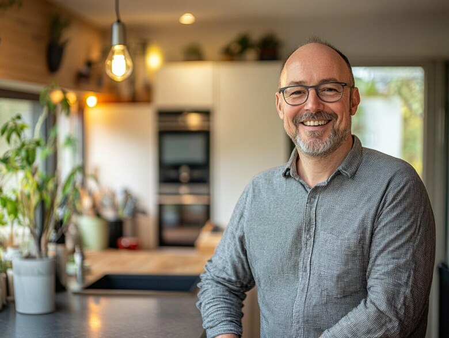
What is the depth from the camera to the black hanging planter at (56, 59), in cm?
407.4
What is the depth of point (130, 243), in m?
5.04
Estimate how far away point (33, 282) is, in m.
2.44
